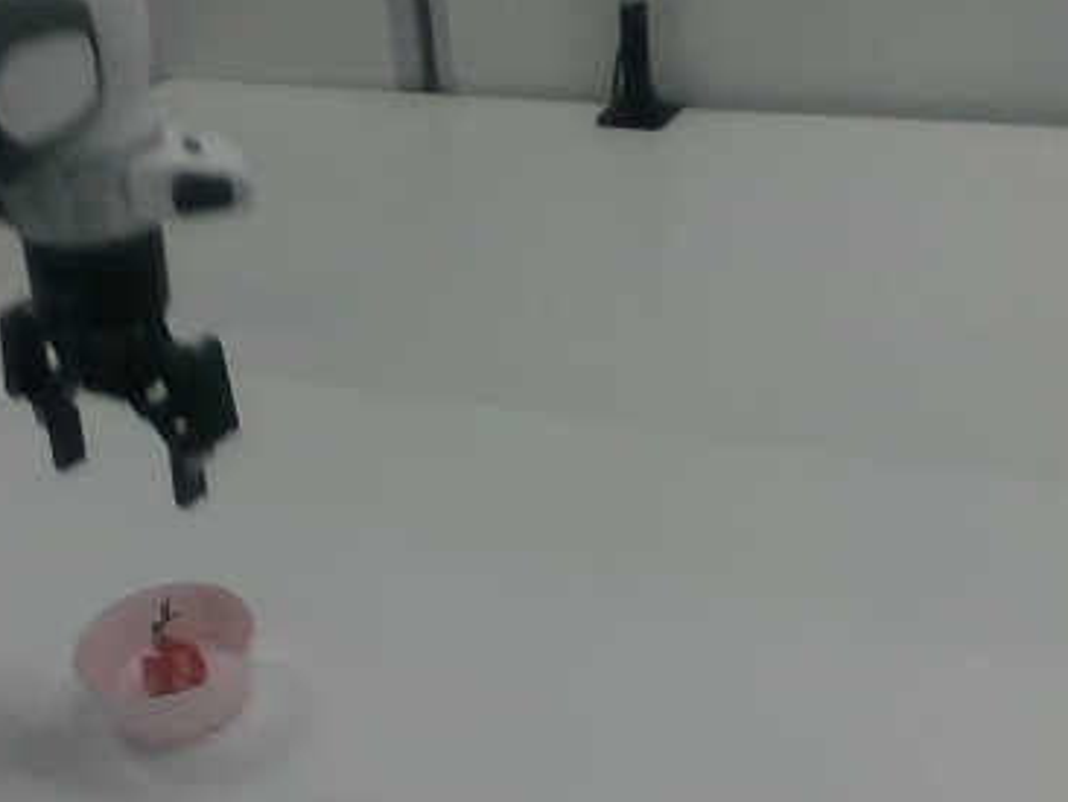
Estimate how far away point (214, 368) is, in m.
0.96
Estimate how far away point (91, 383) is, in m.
0.99
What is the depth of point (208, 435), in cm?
95.9
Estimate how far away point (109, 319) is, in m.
0.94
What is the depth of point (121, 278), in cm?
93.0
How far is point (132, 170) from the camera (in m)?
0.90
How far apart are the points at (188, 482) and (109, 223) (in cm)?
16.1
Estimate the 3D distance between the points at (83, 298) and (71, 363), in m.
0.06
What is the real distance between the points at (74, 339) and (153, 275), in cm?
6.8
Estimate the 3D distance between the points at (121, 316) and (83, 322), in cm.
2.0
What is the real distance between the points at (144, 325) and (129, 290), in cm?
2.3
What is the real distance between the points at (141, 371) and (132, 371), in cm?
0.6
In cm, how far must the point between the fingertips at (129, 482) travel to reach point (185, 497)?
5.1
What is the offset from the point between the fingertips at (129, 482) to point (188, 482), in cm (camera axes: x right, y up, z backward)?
3.8, 0.0, 3.9
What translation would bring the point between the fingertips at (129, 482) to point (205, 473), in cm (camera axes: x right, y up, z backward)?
4.8, 0.5, 3.6
